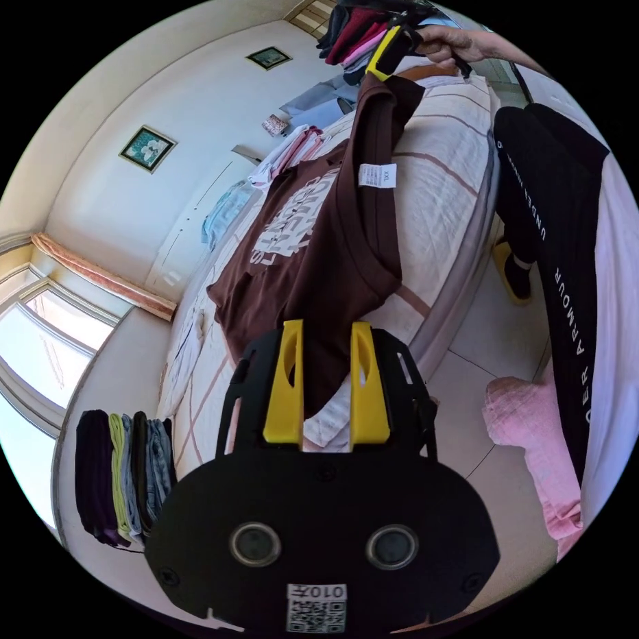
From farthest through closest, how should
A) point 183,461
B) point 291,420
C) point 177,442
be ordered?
point 177,442 > point 183,461 > point 291,420

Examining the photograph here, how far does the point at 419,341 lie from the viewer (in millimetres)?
208

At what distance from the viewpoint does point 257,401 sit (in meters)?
0.072

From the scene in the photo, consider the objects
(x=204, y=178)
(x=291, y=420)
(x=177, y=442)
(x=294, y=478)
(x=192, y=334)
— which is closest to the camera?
(x=294, y=478)

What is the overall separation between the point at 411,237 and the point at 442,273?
2.23 inches

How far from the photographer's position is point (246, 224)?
32.14 inches

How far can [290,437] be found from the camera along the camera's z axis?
60mm

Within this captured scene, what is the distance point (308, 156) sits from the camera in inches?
23.63

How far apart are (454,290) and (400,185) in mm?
152

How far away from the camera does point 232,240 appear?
907 millimetres

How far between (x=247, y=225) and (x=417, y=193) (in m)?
0.804

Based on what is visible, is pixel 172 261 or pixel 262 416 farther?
pixel 172 261

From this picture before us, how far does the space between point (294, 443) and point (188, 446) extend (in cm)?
43.3

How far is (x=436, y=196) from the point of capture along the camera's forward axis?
19.4 centimetres

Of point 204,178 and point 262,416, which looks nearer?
point 262,416

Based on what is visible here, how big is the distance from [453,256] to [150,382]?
1713mm

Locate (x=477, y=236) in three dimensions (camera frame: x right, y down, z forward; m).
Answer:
(0.224, -0.119, 0.204)

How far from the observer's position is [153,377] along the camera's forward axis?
1083mm

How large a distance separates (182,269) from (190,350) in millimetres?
2140

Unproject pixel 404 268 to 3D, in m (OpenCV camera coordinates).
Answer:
(0.092, -0.055, 0.192)

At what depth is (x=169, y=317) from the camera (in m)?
1.809

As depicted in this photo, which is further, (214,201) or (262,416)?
(214,201)

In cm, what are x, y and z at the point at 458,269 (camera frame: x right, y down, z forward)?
(17.7, -6.4, 20.4)
